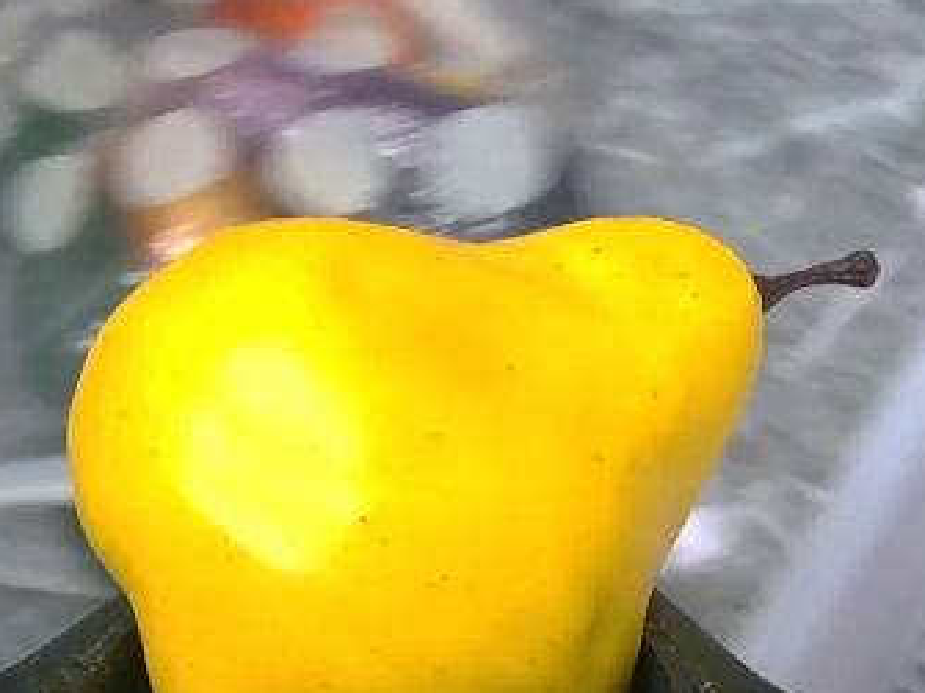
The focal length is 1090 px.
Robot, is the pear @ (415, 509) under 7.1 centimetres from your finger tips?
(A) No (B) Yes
B
